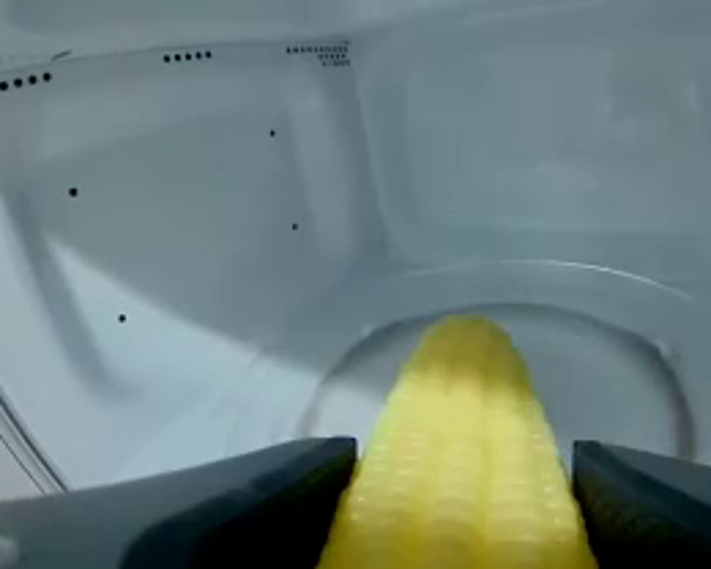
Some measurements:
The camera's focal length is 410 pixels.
how far apart the surface at 165,222 and the surface at 408,521
[cm] Roughly is fine.
20 cm
Find the depth of the surface at 408,521. [cm] Roughly is fine.
8 cm
Find the distance between the surface at 165,222 and the camera. [cm] Roughly is fine.
23 cm
how far is it the surface at 247,165 to the surface at 247,318
[cm] Roughly is fine.
10 cm
How much further from the lens than the surface at 154,209 is the surface at 247,165? [cm] Roughly is fine.
4 cm
Find the depth of the surface at 417,91. [cm] Roughly is fine.
27 cm
How far are the surface at 154,209 and the surface at 455,28 from each other? [cm] Roughly is fine.
21 cm
What's the distance from my viewpoint to the surface at 455,28? [cm] Roughly is fine.
23 cm
